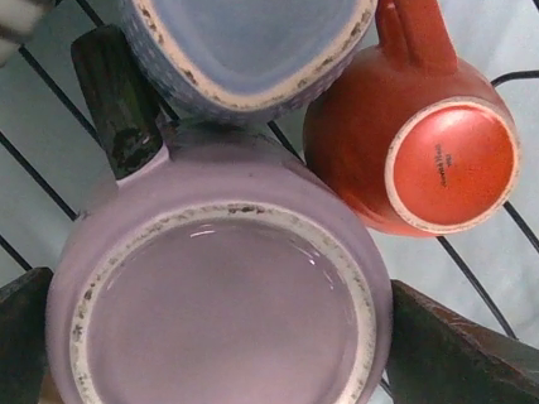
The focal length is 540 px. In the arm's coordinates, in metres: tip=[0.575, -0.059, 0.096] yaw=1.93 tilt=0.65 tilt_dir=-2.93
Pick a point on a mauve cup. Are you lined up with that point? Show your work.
Mauve cup: at (220, 311)
Spot straight below the gripper: (219, 292)
Offset right in the picture ≈ -0.002 m
Offset up in the picture ≈ 0.005 m (measured parallel to the ground, though from here the point appears below the landing spot)
Picture right, in the arm's axes = (cos(yaw), sin(yaw)) = (cos(1.93), sin(1.93)) = (-0.352, 0.936)
Picture up, in the arm's axes = (-sin(yaw), cos(yaw)) = (-0.936, -0.352)
Move = offset right × picture right + offset up × picture up = -0.002 × (-0.352, 0.936) + 0.005 × (-0.936, -0.352) = (-0.004, -0.004) m
New position = tip + move = (0.575, -0.059) + (-0.004, -0.004) = (0.571, -0.063) m
Length of the move = √((-0.004)² + (-0.004)²) = 0.006 m
Lined up (within 0.02 m)? 0.006 < 0.02, so yes
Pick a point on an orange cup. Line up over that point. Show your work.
Orange cup: at (409, 128)
Spot straight below the gripper: (219, 292)
Offset right in the picture ≈ 0.051 m
Offset up in the picture ≈ 0.044 m
Picture right, in the arm's axes = (cos(yaw), sin(yaw)) = (cos(1.93), sin(1.93)) = (-0.352, 0.936)
Picture up, in the arm's axes = (-sin(yaw), cos(yaw)) = (-0.936, -0.352)
Move = offset right × picture right + offset up × picture up = 0.051 × (-0.352, 0.936) + 0.044 × (-0.936, -0.352) = (-0.059, 0.032) m
New position = tip + move = (0.575, -0.059) + (-0.059, 0.032) = (0.516, -0.027) m
Length of the move = √((-0.059)² + 0.032²) = 0.067 m
Lined up before moving (within 0.02 m)? 0.067 ≥ 0.02, so no
